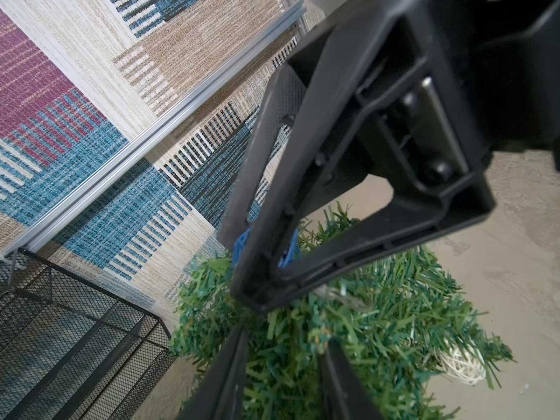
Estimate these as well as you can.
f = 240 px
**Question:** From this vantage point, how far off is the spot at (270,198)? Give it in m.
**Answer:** About 0.064 m.

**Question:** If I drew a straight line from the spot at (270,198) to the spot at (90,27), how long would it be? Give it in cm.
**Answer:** About 55.4 cm.

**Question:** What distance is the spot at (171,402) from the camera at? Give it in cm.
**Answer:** About 51.0 cm.

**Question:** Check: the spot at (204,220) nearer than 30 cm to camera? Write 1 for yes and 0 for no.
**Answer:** 0

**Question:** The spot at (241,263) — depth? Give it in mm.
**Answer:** About 67 mm.

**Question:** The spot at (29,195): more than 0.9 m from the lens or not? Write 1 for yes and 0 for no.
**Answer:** 0

